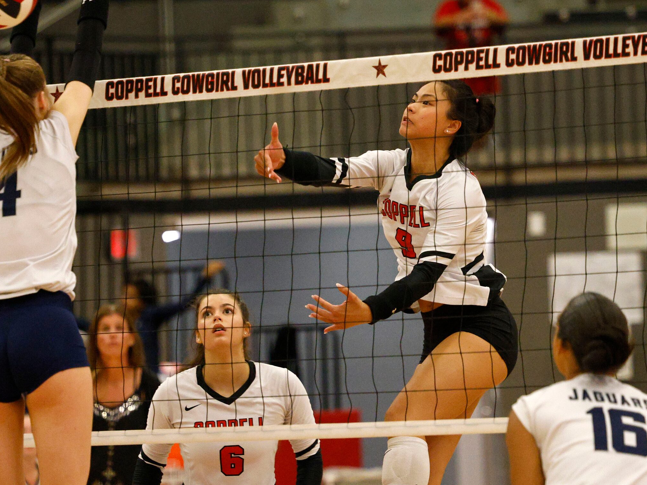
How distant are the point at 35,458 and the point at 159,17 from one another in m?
11.3

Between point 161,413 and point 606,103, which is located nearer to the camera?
point 161,413

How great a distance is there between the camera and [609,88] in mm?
21303

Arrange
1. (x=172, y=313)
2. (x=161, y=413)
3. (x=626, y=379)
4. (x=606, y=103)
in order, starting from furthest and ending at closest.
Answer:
(x=606, y=103), (x=626, y=379), (x=172, y=313), (x=161, y=413)

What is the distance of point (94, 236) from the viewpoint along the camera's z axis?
63.8 ft

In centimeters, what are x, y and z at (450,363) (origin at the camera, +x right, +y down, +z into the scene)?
(52, 49, 764)

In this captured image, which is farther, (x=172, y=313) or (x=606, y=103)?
(x=606, y=103)

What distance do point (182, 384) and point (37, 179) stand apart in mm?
3187

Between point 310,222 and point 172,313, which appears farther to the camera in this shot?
point 310,222

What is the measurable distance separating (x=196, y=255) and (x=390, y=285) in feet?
45.1

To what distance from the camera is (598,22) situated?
20924 mm

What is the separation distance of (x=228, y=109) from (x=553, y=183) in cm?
443

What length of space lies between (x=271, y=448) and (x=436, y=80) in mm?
1857

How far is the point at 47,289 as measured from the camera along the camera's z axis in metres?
5.85

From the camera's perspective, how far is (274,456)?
356 inches

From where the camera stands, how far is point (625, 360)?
19.2 feet

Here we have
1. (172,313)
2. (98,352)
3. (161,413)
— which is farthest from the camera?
(172,313)

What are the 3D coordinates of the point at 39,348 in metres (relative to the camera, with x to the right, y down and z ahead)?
(-0.86, 0.32, 5.67)

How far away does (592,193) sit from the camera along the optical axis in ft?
60.4

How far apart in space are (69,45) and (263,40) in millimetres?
2719

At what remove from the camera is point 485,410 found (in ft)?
44.4

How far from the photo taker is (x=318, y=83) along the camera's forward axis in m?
8.62

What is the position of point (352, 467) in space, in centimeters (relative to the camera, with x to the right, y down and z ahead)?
(24, 191, 1589)
